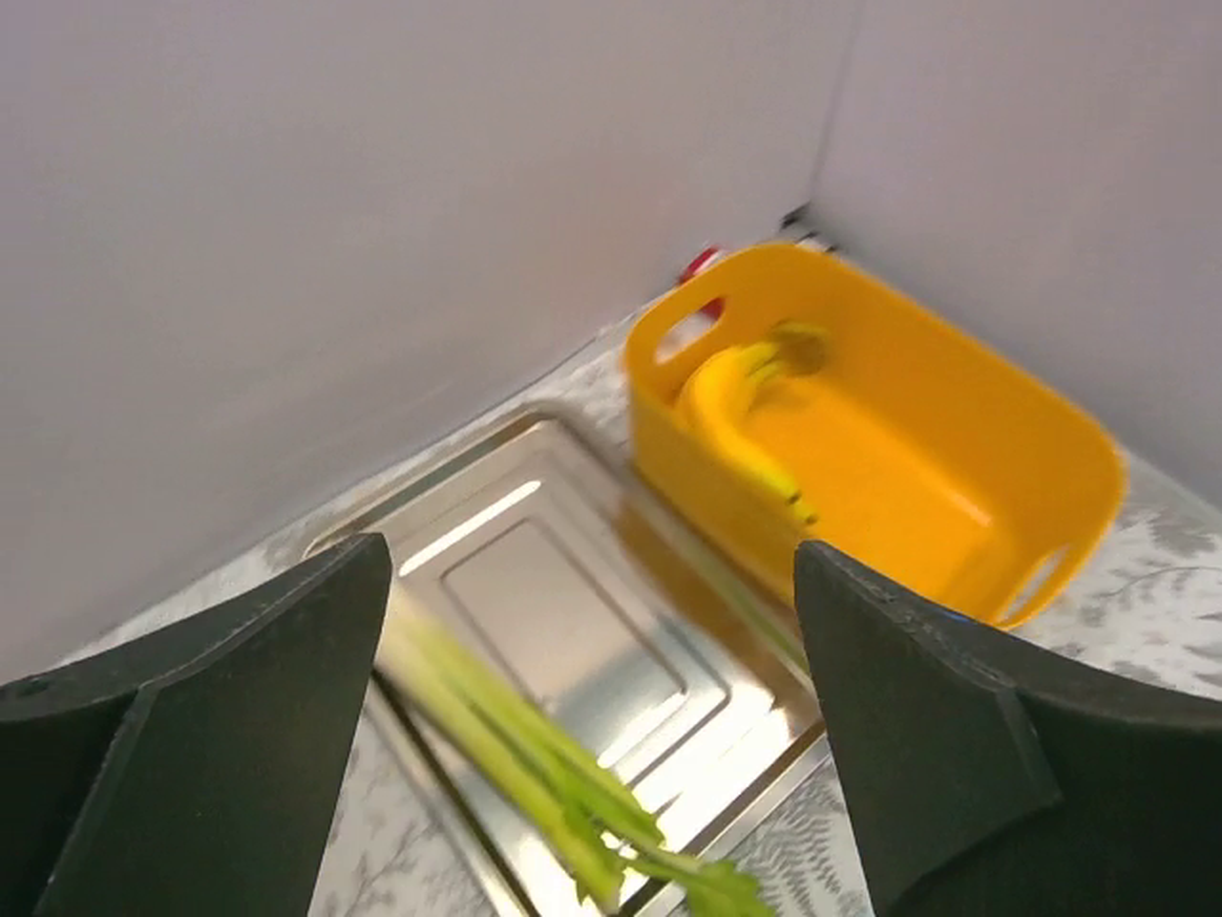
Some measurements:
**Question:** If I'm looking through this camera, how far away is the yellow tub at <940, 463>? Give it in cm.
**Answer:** 59.2 centimetres

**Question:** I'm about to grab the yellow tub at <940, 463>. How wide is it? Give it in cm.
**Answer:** 31.7 centimetres

